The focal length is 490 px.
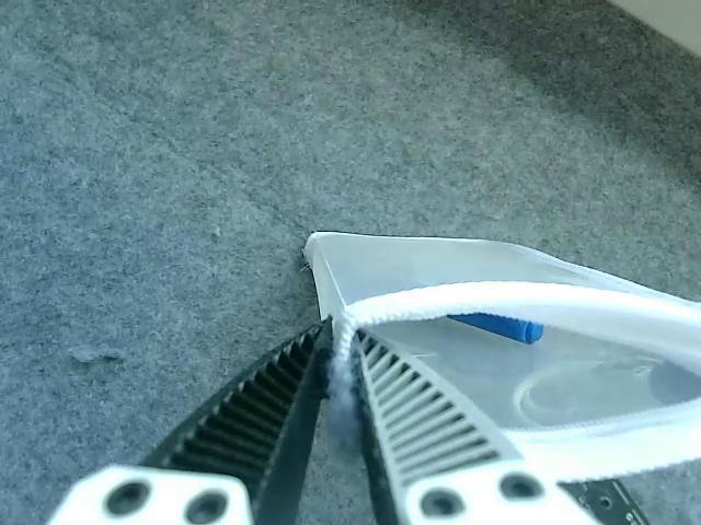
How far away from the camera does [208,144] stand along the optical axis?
0.33 meters

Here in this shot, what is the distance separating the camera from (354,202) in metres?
0.33

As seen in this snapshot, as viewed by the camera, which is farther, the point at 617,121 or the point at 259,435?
the point at 617,121

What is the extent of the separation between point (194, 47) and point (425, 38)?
0.17m

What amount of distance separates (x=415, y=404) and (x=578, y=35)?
0.38 m

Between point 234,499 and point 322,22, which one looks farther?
point 322,22

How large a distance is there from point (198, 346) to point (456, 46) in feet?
0.91

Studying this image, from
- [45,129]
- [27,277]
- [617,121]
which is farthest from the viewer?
[617,121]

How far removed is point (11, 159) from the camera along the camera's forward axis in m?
0.32

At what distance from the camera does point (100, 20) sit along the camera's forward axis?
1.140 ft

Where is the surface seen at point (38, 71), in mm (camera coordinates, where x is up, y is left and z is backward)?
(129, 211, -333)

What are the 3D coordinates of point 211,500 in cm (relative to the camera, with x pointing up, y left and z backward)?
(-3.6, 2.1, -7.4)

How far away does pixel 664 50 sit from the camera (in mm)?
383

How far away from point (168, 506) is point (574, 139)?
36.1cm

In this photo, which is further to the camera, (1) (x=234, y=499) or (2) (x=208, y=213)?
(2) (x=208, y=213)

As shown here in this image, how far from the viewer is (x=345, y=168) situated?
0.33 m

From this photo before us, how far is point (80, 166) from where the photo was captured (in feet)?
1.04

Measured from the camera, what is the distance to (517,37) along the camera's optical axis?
374mm

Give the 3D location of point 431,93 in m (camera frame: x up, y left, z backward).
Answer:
(0.121, -0.057, -0.355)

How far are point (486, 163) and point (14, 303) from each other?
311 mm

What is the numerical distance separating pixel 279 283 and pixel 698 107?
33.9cm

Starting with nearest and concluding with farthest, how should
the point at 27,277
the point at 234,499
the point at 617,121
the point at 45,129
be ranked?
the point at 234,499
the point at 27,277
the point at 45,129
the point at 617,121

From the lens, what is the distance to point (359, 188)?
330mm
